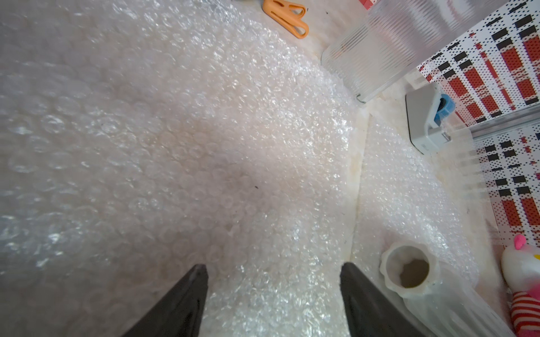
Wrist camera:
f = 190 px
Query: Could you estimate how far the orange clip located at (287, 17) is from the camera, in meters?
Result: It's about 0.215 meters away.
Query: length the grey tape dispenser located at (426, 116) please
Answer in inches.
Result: Roughly 4.7 inches at its longest.
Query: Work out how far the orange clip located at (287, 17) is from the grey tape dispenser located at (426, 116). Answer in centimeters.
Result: Just about 28.6 centimeters.
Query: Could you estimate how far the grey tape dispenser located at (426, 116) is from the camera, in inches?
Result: About 12.9 inches.
